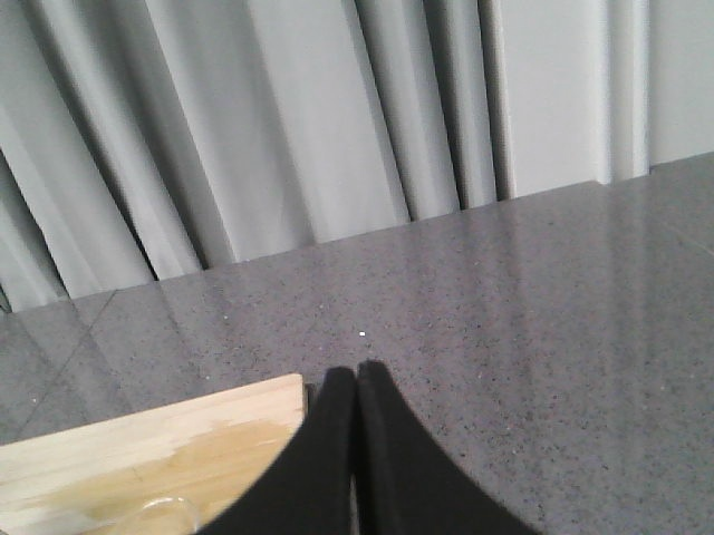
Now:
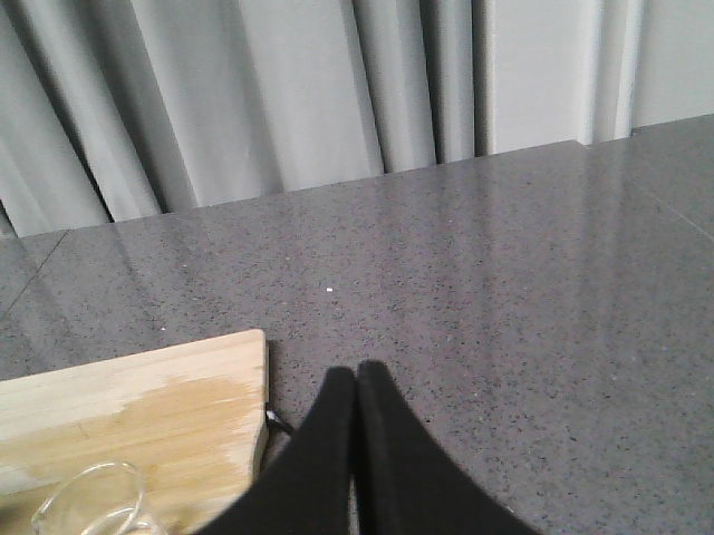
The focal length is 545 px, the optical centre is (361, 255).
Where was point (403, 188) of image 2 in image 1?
[429, 235]
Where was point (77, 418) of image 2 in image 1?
[131, 463]
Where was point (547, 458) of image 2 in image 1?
[580, 487]
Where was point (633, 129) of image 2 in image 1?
[651, 167]
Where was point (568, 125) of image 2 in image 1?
[586, 166]
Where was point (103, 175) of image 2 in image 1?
[148, 237]
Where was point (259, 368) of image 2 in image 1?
[299, 410]
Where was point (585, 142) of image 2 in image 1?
[604, 181]
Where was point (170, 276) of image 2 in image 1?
[212, 328]
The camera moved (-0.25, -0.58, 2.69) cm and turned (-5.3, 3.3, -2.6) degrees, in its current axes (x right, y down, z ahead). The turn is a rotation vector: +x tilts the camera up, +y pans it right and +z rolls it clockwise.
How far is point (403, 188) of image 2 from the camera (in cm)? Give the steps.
Match in image 1: (429, 235)
Lens distortion: small
Without the rotation = (429, 235) rotated by (5.3, -3.3, 2.6) degrees = (400, 187)
Shift in x = 400 - 403 = -3 px, too small to triangulate
Depth ≈ 66.8 cm
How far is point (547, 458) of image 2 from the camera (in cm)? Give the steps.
Match in image 1: (580, 487)
Lens distortion: small
Without the rotation = (580, 487) rotated by (5.3, -3.3, 2.6) degrees = (529, 434)
Shift in y = 434 - 458 = -24 px
Pixels from centre = 434 - 255 = 179 px
Depth = (focal length * move down - pixels from centre * move ahead) / shift = (545 * (-0.58) - 179 * 2.69) / (-24) = (-316.1 - 481.51) / (-24) = -797.61 / (-24) = 33.2 cm
